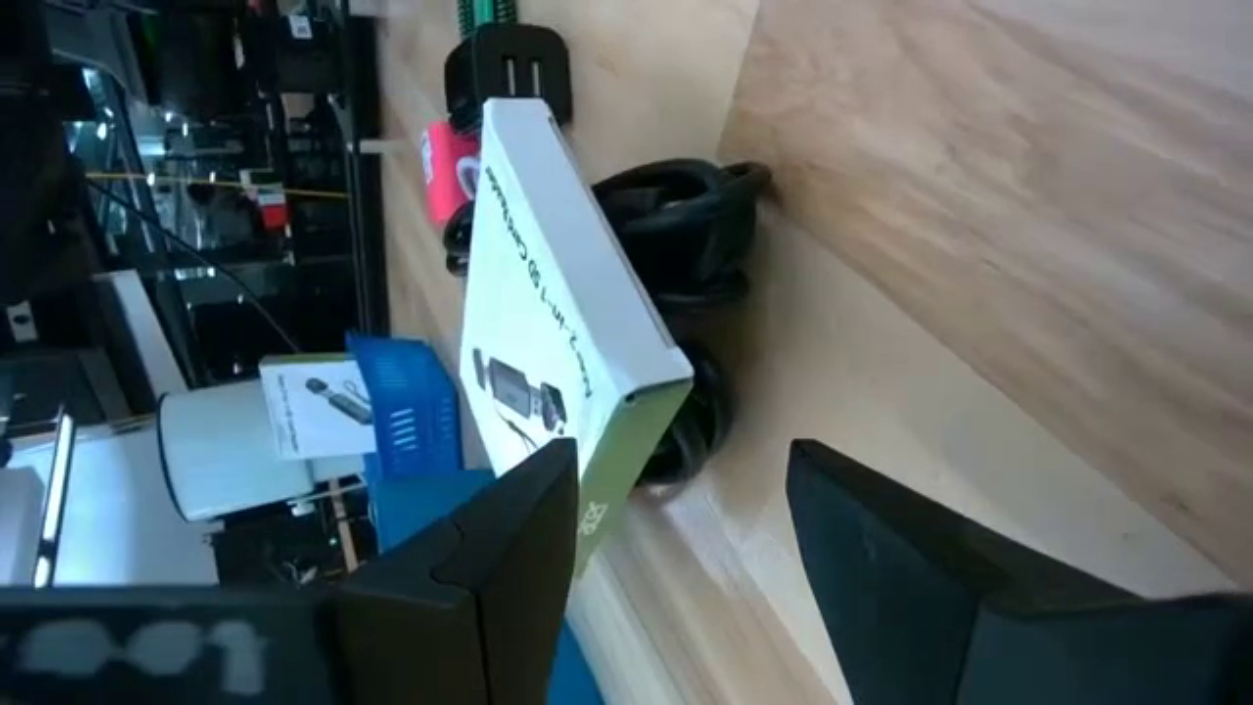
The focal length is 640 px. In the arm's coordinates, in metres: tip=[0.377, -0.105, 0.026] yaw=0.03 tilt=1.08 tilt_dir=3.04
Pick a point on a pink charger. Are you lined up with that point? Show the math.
Pink charger: pixel (451, 149)
Going straight down, the gripper lands at: (850, 431)
Gap right in the picture ≈ -0.173 m
Gap up in the picture ≈ 0.066 m
Picture right, in the arm's axes = (cos(yaw), sin(yaw)) = (cos(0.03), sin(0.03)) = (1.000, 0.030)
Picture up, in the arm's axes = (-sin(yaw), cos(yaw)) = (-0.030, 1.000)
Move = gap right × picture right + gap up × picture up = -0.173 × (1.000, 0.030) + 0.066 × (-0.030, 1.000) = (-0.175, 0.061) m
Goal = tip + move = (0.377, -0.105) + (-0.175, 0.061) = (0.202, -0.044) m
Distance to move = √((-0.175)² + 0.061²) = 0.185 m
Lined up (within 0.02 m)? 0.185 ≥ 0.02, so no
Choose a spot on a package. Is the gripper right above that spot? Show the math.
Package: pixel (576, 371)
Going straight down, the gripper lands at: (850, 431)
Gap right in the picture ≈ -0.024 m
Gap up in the picture ≈ 0.013 m
Picture right, in the arm's axes = (cos(yaw), sin(yaw)) = (cos(0.03), sin(0.03)) = (1.000, 0.030)
Picture up, in the arm's axes = (-sin(yaw), cos(yaw)) = (-0.030, 1.000)
Move = gap right × picture right + gap up × picture up = -0.024 × (1.000, 0.030) + 0.013 × (-0.030, 1.000) = (-0.024, 0.012) m
Goal = tip + move = (0.377, -0.105) + (-0.024, 0.012) = (0.353, -0.093) m
Distance to move = √((-0.024)² + 0.012²) = 0.027 m
Lined up (within 0.02 m)? 0.027 ≥ 0.02, so no
